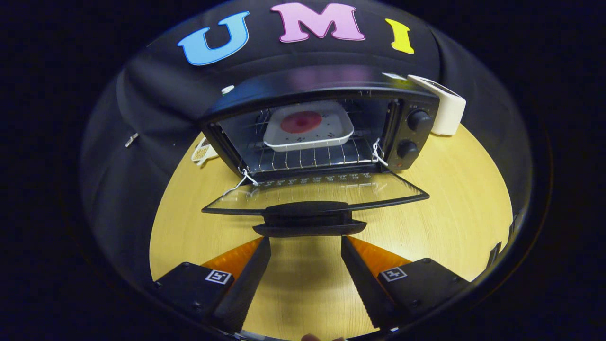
Operator: Who's closer to the camera, the spot at pixel (415, 110) or the spot at pixel (241, 217)?
Robot: The spot at pixel (415, 110)
Operator: What is the depth value of the spot at pixel (227, 97), in cm?
Robot: 19.4 cm
Operator: From where this photo was taken, how far away is the spot at pixel (405, 91), in cm?
Robot: 13.2 cm
Operator: Guess how far the spot at pixel (229, 273) is from the lens. Report lengths in cm.
Robot: 7.6 cm
Operator: Distance of the spot at pixel (220, 110) from the lens, in cm?
Robot: 16.0 cm
Operator: For this image, determine the depth of the spot at pixel (312, 151). Report lengths in cm.
Robot: 27.4 cm
Operator: Between the spot at pixel (220, 110) and the spot at pixel (405, 91), what's the distance, in cm?
Robot: 23.3 cm
Operator: Based on this photo, what's the distance between the spot at pixel (415, 110) and the spot at pixel (312, 151), in cm?
Robot: 18.9 cm
